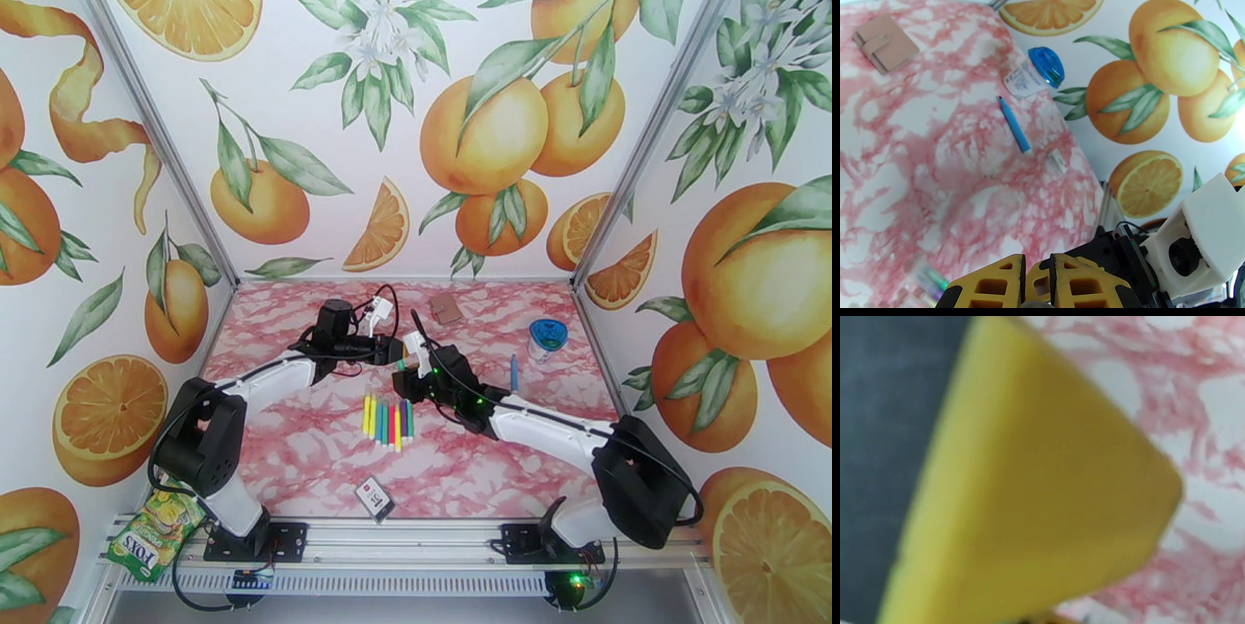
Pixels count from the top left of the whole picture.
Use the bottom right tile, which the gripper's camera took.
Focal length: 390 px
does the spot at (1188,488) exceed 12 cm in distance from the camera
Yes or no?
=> yes
